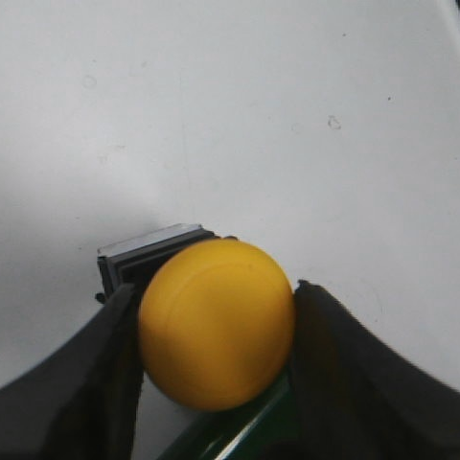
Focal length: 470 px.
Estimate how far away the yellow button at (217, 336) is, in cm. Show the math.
Real span ~ 3.9 cm
Opposite edges: (217, 240), (217, 409)
Span in pixels = 409 - 240 = 169 px
Depth = focal length * real span / span in pixels = 470 * 3.9 / 169 = 10.8 cm
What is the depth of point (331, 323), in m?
0.099
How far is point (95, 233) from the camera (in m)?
0.205
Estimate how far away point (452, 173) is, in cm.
29.2
